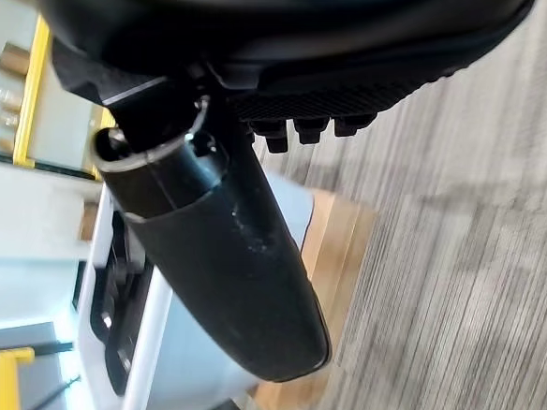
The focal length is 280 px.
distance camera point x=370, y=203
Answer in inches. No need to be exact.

26

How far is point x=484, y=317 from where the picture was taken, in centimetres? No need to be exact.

47

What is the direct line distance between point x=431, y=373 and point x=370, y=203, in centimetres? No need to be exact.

36

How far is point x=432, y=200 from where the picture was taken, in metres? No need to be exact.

0.56

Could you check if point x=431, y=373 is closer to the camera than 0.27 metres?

No.

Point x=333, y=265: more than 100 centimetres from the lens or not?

No.

